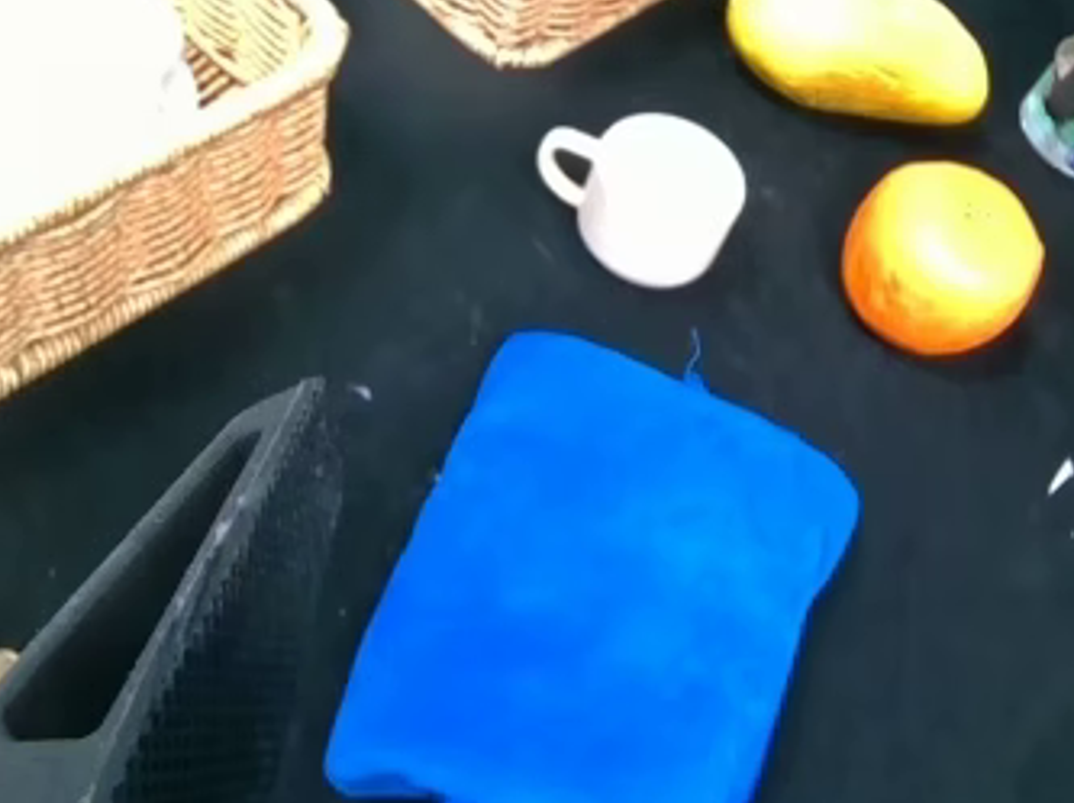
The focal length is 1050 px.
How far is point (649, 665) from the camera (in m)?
0.281
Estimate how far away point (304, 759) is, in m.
0.279
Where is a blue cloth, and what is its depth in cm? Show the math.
Position in the image: (633, 530)
Edges: (407, 545), (783, 689)
Span in pixels = sqrt((783 - 407)^2 + (689 - 545)^2) = 403 px
Actual span: about 11.4 cm
Distance from the camera = focal length * actual span / span in pixels = 1050 * 11.4 / 403 = 29.7 cm
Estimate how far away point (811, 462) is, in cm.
33.5
